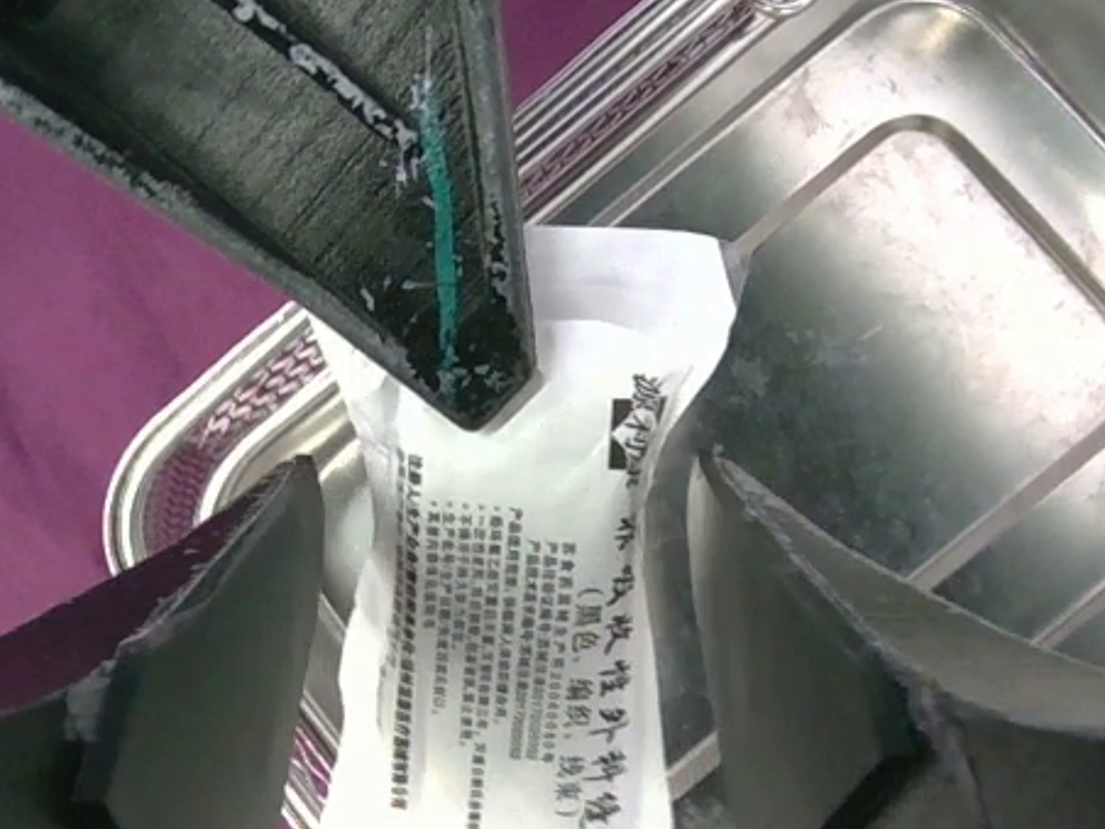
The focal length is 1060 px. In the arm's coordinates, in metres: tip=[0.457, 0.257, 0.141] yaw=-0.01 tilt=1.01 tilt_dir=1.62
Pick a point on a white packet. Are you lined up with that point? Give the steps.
White packet: at (495, 825)
Going straight down, the gripper lands at: (504, 482)
Gap right in the image: about -0.001 m
Gap up in the image: about -0.050 m
Image right, in the arm's axes = (cos(yaw), sin(yaw)) = (cos(-0.01), sin(-0.01)) = (1.000, -0.010)
Image up, in the arm's axes = (-sin(yaw), cos(yaw)) = (0.010, 1.000)
Move = gap right * image right + gap up * image up = -0.001 * (1.000, -0.010) + (-0.050) * (0.010, 1.000) = (-0.002, -0.050) m
Goal = tip + move = (0.457, 0.257) + (-0.002, -0.050) = (0.455, 0.207) m
Length of the move = sqrt((-0.002)^2 + (-0.050)^2) = 0.050 m
Lined up (within 0.02 m)? 0.050 >= 0.02, so no
